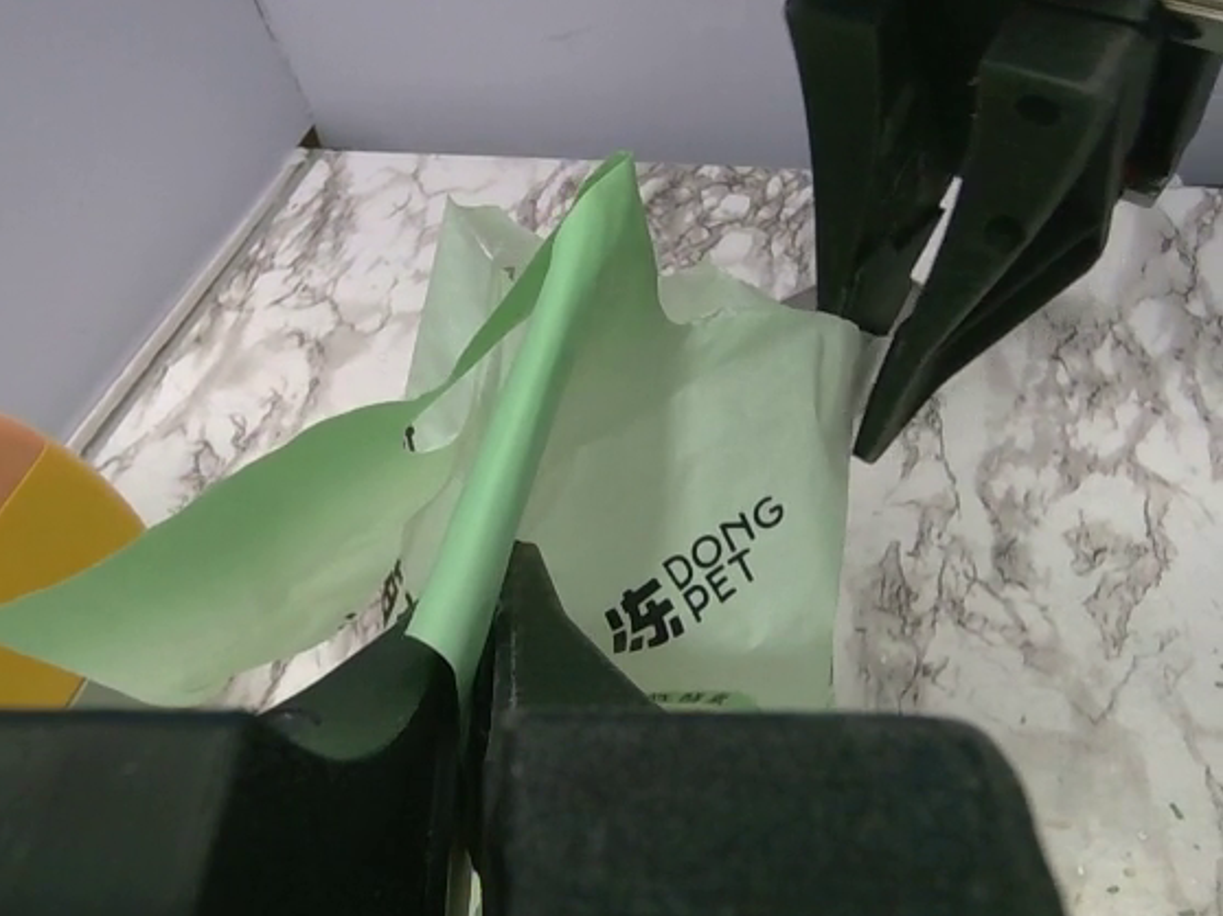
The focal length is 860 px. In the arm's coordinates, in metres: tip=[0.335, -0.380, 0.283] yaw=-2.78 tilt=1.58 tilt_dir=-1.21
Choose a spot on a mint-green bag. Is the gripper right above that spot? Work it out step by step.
Mint-green bag: at (610, 413)
Where the gripper would land: (646, 914)
Offset right in the image ≈ 0.023 m (measured in the arm's xy plane; from this camera angle, the point appears left of the landing spot)
Offset up in the image ≈ 0.035 m
Image right, in the arm's axes = (cos(yaw), sin(yaw)) = (cos(-2.78), sin(-2.78)) = (-0.935, -0.354)
Image up, in the arm's axes = (-sin(yaw), cos(yaw)) = (0.354, -0.935)
Move = offset right · image right + offset up · image up = 0.023 · (-0.935, -0.354) + 0.035 · (0.354, -0.935) = (-0.009, -0.041) m
New position = tip + move = (0.335, -0.380) + (-0.009, -0.041) = (0.326, -0.421) m
Length of the move = √((-0.009)² + (-0.041)²) = 0.042 m
Lined up (within 0.02 m)? 0.042 ≥ 0.02, so no
